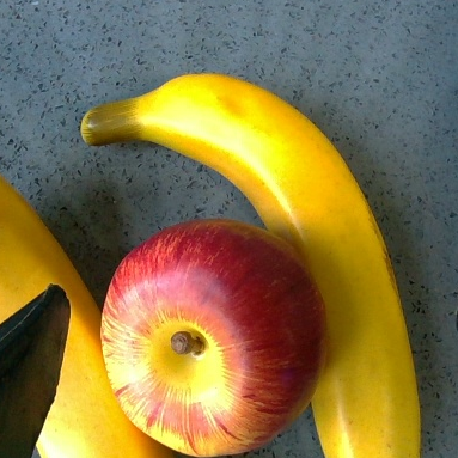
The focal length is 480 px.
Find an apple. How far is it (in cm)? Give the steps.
Location: (213, 333)
Edge pixels: (207, 219), (219, 454)
Size in pixels = √((219 - 207)² + (454 - 219)²) = 235 px
Real size ≈ 6.7 cm
Distance = focal length × real size / size in pixels = 480 × 6.7 / 235 = 13.7 cm
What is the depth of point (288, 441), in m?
0.192
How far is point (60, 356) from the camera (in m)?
0.097
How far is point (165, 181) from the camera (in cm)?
22.1
